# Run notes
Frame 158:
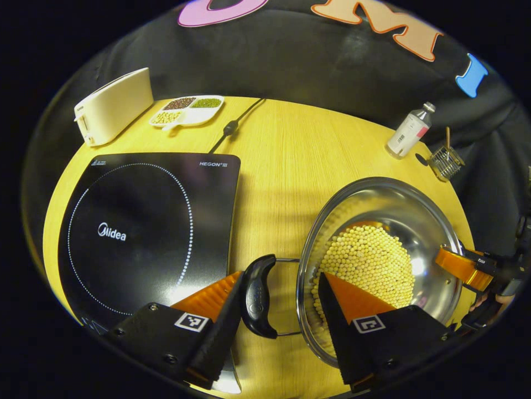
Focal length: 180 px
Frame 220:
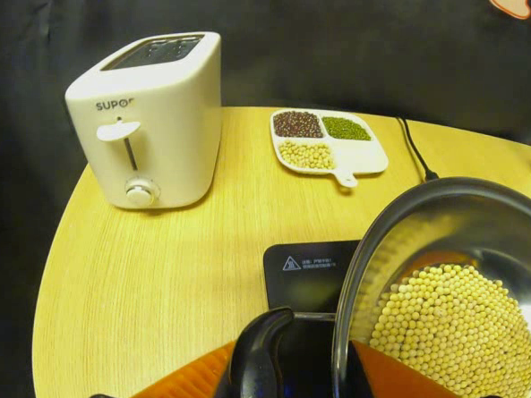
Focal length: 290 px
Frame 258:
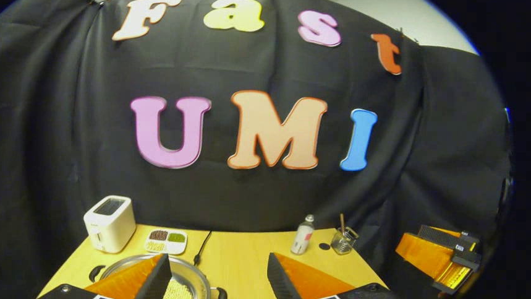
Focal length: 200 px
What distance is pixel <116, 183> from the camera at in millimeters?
about 618 millimetres
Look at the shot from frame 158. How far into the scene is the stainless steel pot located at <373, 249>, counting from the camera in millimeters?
about 186 millimetres
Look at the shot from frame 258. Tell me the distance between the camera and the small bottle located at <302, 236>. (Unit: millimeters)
about 633 millimetres
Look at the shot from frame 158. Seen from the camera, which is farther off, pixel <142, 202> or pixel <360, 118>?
pixel <360, 118>
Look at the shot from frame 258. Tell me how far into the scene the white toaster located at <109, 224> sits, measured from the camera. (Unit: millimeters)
about 421 millimetres
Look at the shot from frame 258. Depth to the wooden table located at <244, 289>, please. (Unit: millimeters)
about 443 millimetres
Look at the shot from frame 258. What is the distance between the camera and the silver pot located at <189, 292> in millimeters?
about 339 millimetres
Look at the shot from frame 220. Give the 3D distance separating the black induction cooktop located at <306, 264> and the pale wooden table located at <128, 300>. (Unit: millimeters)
about 163 millimetres
